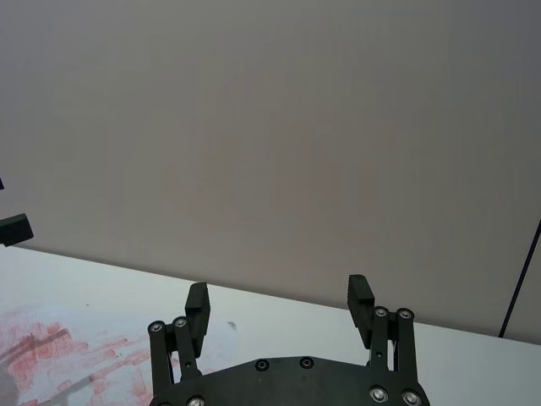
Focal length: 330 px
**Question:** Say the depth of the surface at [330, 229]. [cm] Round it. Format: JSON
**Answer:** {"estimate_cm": 40}

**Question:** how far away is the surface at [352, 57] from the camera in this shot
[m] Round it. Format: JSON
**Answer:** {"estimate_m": 0.31}

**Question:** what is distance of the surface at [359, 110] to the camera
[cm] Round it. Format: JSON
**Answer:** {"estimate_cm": 33}

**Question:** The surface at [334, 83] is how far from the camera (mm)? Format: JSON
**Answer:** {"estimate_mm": 323}

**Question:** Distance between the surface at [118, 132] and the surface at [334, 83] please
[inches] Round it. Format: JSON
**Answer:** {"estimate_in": 11}

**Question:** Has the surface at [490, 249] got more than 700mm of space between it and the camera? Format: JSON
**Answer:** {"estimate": false}

